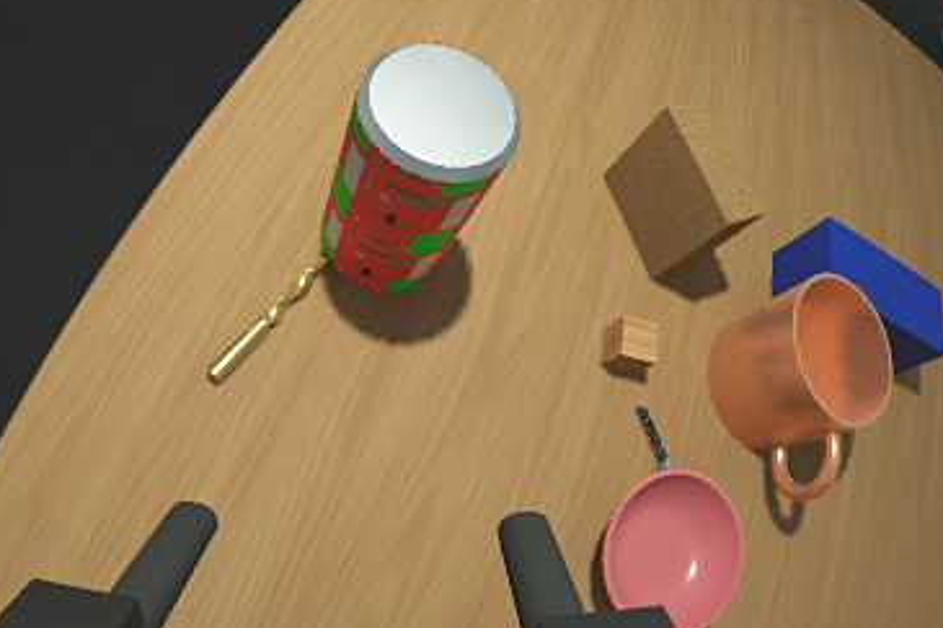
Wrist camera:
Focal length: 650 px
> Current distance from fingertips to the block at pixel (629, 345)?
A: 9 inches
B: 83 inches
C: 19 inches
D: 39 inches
A
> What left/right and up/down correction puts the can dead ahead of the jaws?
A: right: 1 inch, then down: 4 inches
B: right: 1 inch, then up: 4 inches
B
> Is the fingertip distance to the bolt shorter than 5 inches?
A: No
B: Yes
A
